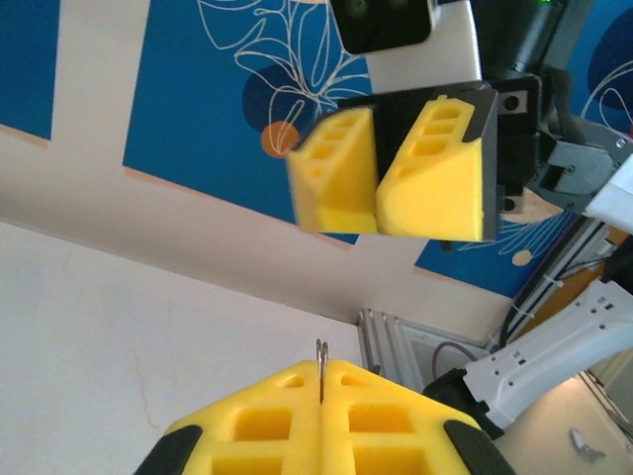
How far from the camera would you say the spot at pixel [166, 219] is? No need to be exact. about 0.68 m
I'd like to know the distance between the spot at pixel [153, 34] and the spot at pixel [124, 330]. No need to be exact. about 0.41 m
Which has the larger distance to the camera, the spot at pixel [153, 34] or the spot at pixel [375, 394]? the spot at pixel [153, 34]
The spot at pixel [269, 19] is how far from the spot at pixel [375, 394]? No need to be exact. about 0.58 m
Which object lies further away from the lens, the spot at pixel [124, 330] or the spot at pixel [52, 130]? the spot at pixel [52, 130]
